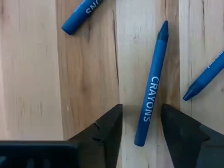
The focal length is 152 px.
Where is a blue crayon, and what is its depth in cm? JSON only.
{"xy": [150, 88], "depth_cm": 10.0}
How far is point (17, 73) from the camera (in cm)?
11.3
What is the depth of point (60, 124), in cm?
11.5
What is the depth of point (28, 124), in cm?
11.6
